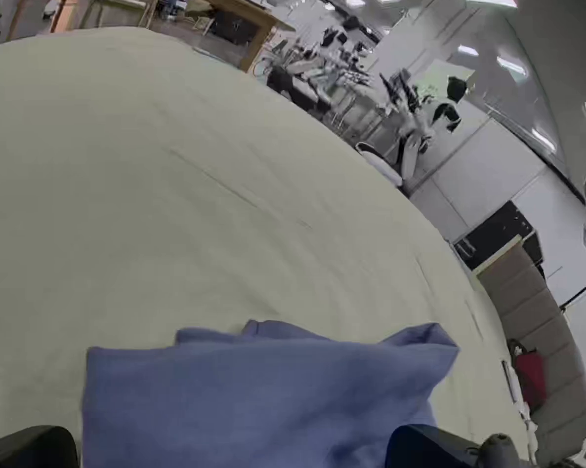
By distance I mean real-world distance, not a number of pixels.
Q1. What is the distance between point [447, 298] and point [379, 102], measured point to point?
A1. approx. 375.3 cm

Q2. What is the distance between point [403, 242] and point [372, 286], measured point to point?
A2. approx. 30.0 cm

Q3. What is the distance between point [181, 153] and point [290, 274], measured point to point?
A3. approx. 16.2 cm

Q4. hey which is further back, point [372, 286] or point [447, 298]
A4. point [447, 298]

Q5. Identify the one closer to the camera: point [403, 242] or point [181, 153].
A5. point [181, 153]

